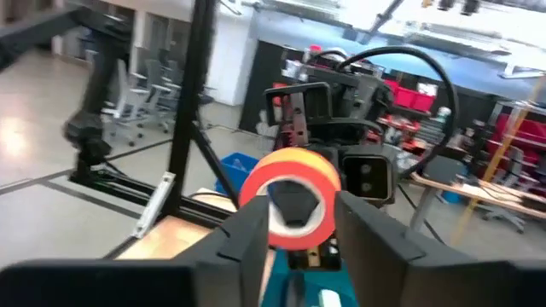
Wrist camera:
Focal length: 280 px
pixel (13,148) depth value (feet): 8
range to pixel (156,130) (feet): 14
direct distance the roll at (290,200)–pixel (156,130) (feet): 15
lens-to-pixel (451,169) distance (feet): 7
